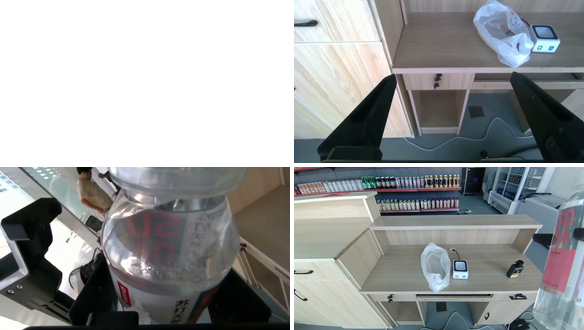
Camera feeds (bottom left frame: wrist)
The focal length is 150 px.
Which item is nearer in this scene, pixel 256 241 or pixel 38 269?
pixel 38 269

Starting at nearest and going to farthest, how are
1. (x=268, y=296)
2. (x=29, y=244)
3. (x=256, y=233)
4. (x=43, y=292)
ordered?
(x=29, y=244), (x=43, y=292), (x=256, y=233), (x=268, y=296)

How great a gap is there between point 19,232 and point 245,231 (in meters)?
0.84

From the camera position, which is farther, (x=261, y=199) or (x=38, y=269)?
(x=261, y=199)

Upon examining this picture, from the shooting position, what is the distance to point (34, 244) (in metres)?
0.20

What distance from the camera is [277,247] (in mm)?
577

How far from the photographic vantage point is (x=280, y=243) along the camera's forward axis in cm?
57.9

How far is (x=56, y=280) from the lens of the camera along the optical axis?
0.825ft

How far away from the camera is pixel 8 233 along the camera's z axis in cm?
16.2

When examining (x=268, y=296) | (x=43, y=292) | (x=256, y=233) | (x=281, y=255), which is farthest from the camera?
(x=268, y=296)

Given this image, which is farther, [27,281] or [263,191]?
[263,191]

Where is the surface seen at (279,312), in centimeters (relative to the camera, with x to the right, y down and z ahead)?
(79.4, 38.6, 87.0)

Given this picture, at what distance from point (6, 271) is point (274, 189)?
1.04 meters

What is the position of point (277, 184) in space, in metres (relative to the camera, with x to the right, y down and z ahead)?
(0.649, -0.306, 0.722)

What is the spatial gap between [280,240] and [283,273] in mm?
154

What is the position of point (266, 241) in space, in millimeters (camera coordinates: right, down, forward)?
(513, -26, 619)

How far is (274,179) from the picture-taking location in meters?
0.71

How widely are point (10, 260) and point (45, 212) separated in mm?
89

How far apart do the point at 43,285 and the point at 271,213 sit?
90.8 centimetres

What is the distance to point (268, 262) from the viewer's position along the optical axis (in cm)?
56.1

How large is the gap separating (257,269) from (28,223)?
1.20m

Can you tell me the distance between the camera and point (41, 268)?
8.91 inches
